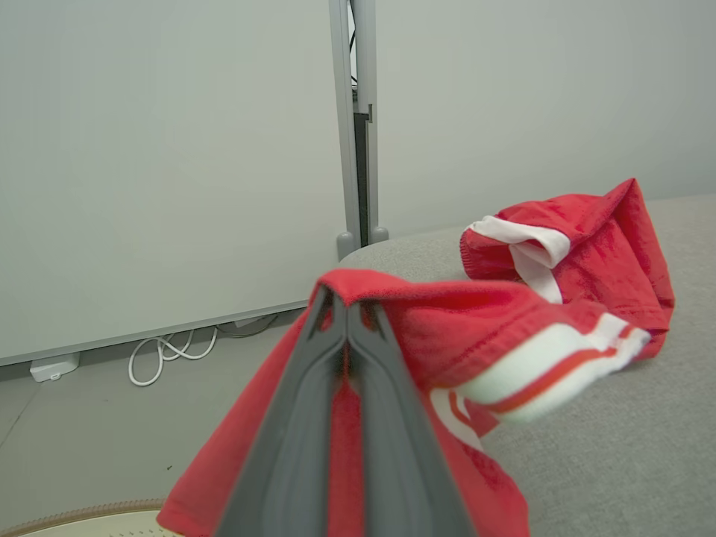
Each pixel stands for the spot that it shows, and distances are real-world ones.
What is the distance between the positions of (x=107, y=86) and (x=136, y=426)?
0.619m

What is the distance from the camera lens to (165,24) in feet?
1.785

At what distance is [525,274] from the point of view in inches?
13.10

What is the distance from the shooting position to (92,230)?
0.672m

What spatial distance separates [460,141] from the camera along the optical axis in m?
0.766

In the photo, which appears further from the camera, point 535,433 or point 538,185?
point 538,185

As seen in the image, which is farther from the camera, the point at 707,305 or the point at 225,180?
the point at 225,180

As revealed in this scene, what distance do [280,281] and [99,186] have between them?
15.41 inches

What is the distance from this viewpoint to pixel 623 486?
8.74 inches

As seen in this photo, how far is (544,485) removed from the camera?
0.747ft

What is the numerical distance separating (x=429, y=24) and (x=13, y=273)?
0.913 metres

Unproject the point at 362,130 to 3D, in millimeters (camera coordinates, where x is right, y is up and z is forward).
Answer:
(8, 273, 715)

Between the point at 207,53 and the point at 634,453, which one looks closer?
the point at 634,453

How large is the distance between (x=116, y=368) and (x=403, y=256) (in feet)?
2.455

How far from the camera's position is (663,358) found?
29.7cm

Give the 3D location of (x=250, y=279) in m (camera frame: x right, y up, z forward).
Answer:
(-0.241, -0.024, 0.812)

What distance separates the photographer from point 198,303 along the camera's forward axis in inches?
31.90

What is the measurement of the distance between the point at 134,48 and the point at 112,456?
70.1 centimetres

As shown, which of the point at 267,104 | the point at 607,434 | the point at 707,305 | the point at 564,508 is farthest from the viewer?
the point at 267,104

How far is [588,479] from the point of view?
22.7cm

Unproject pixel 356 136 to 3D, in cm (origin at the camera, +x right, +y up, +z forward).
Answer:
(-0.5, 26.5, 72.6)

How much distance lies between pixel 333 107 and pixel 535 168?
19.38 inches

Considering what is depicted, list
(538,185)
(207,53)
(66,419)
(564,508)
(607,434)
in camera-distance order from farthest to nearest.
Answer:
(538,185) > (66,419) > (207,53) > (607,434) > (564,508)
